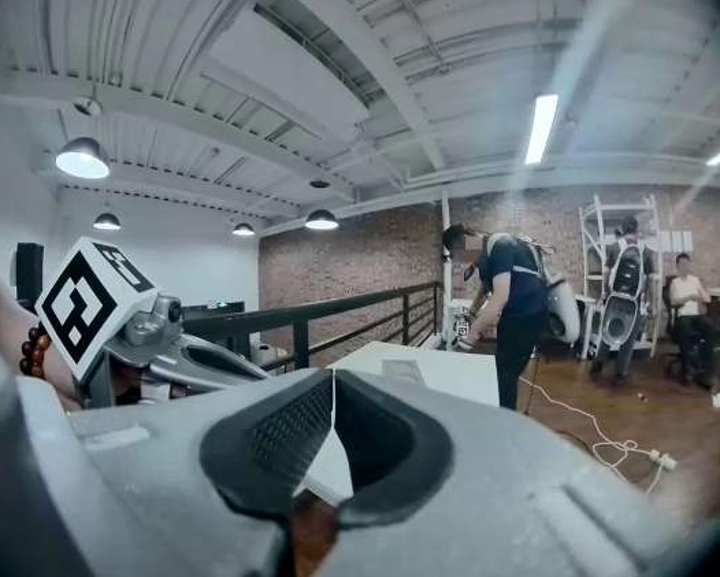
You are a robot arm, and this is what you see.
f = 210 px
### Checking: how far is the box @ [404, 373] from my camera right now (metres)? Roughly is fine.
0.61 m

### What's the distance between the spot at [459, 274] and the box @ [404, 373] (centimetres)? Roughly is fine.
296 cm

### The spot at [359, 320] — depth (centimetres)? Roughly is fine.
402 cm

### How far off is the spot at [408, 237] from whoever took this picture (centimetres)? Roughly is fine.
354 cm

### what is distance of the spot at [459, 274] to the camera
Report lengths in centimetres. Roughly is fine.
316 cm

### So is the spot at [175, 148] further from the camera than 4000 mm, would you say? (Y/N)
N

